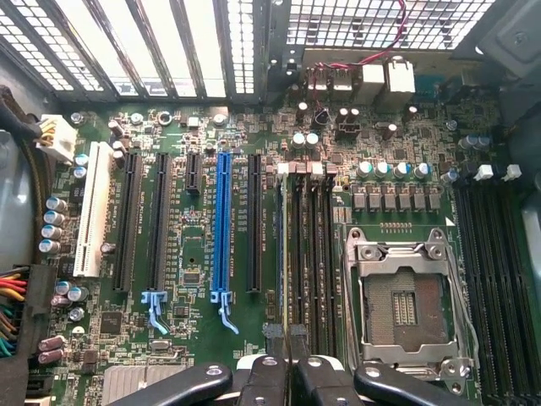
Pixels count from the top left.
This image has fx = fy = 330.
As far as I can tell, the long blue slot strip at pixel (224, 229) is 0.214 m from the camera.
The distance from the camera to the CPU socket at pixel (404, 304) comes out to 0.212 m.
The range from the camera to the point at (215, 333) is 0.205 m.
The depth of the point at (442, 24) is 0.198 m.
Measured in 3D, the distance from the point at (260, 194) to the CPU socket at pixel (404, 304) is 0.117 m.
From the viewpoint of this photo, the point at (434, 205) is 0.226 m away.
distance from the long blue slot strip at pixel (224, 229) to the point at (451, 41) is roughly 0.190 m
